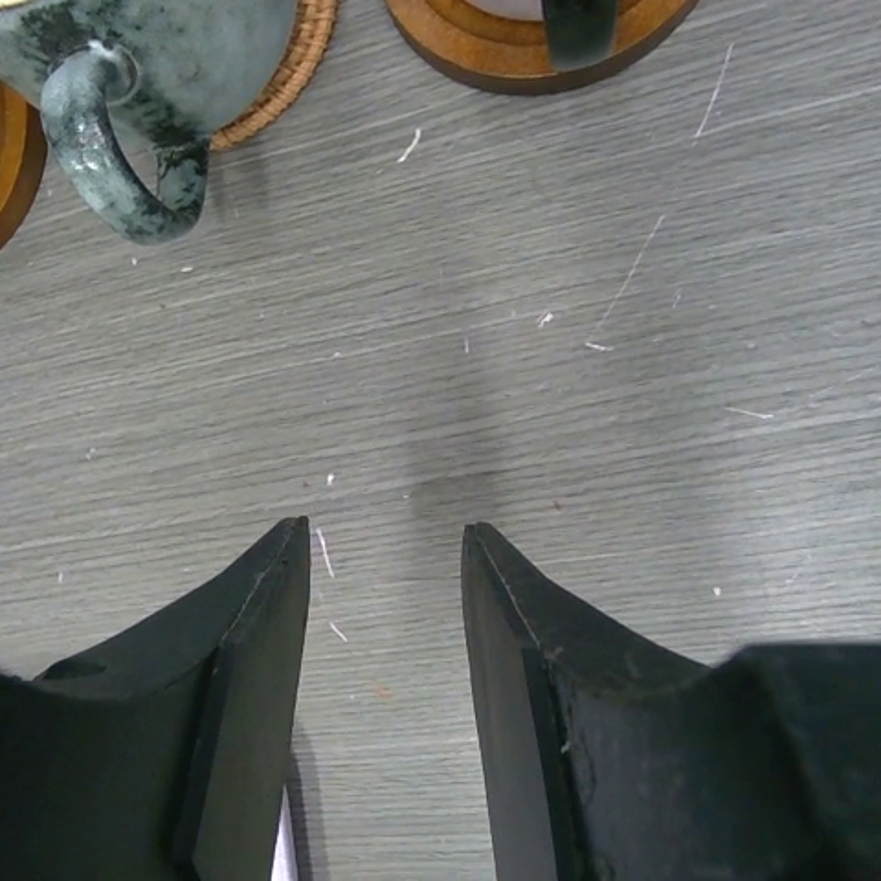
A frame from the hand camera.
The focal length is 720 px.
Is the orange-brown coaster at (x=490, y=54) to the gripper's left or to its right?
Right, as far as I can tell.

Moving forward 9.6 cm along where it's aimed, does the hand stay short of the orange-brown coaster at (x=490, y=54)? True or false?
true

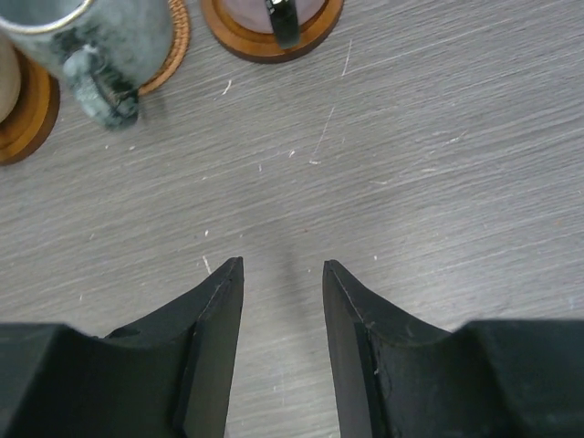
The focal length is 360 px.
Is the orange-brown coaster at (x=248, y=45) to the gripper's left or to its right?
Left, as far as I can tell.

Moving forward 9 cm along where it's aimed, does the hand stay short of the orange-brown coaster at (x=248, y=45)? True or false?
true

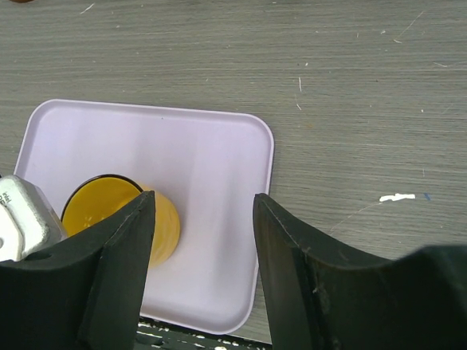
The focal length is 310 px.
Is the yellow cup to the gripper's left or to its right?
Left, as far as I can tell.

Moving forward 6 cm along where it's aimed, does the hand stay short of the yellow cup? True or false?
true

